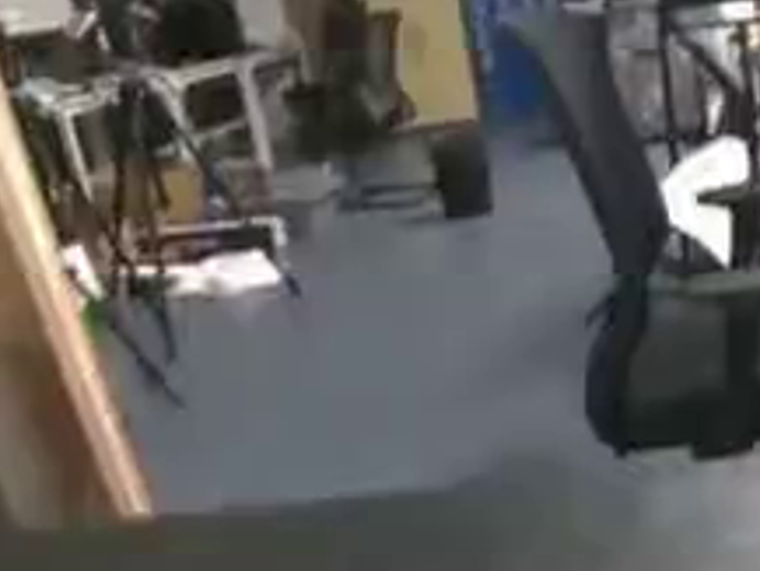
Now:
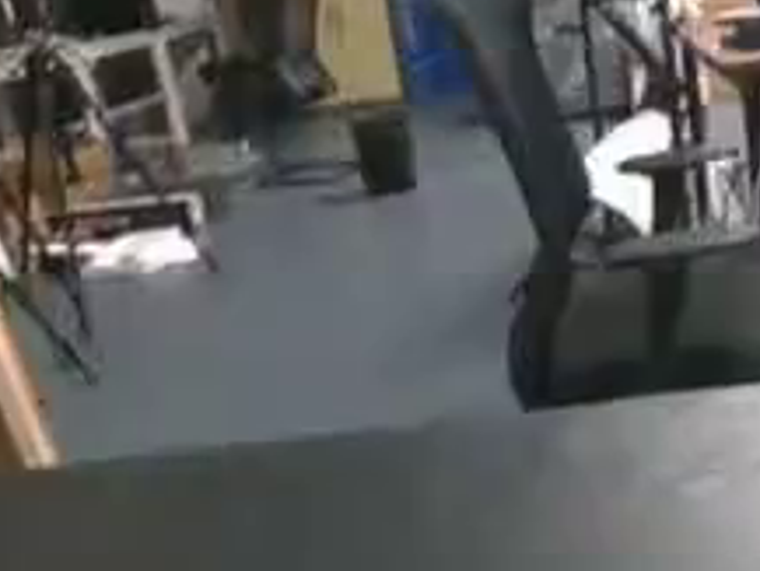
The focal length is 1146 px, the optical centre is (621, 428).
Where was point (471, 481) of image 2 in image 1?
[553, 546]
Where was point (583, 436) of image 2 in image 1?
[668, 500]
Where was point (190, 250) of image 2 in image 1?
[273, 273]
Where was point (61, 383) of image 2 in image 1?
[148, 407]
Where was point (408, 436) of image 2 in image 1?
[489, 495]
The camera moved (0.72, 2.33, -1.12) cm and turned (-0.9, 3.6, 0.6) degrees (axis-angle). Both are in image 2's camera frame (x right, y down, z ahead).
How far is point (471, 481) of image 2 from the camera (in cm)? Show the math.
In image 1: (553, 546)
Lens distortion: small
Corrected for the turn = (553, 546) rotated by (0.9, -3.6, -0.6) degrees = (482, 530)
Parallax in y = 530 - 481 = 49 px
Pixels from centre = 530 - 428 = 102 px
Depth = (focal length * move down - pixels from centre * move ahead) / parallax = (1146 * 2.33 - 102 * (-1.12)) / 49 = (2670.18 - (-114.24)) / 49 = 2784.42 / 49 = 56.8 cm
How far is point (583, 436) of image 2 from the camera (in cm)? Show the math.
In image 1: (668, 500)
Lens distortion: small
Corrected for the turn = (668, 500) rotated by (0.9, -3.6, -0.6) degrees = (597, 482)
Parallax in y = 482 - 436 = 46 px
Pixels from centre = 482 - 428 = 54 px
Depth = (focal length * move down - pixels from centre * move ahead) / parallax = (1146 * 2.33 - 54 * (-1.12)) / 46 = (2670.18 - (-60.48)) / 46 = 2730.66 / 46 = 59.4 cm
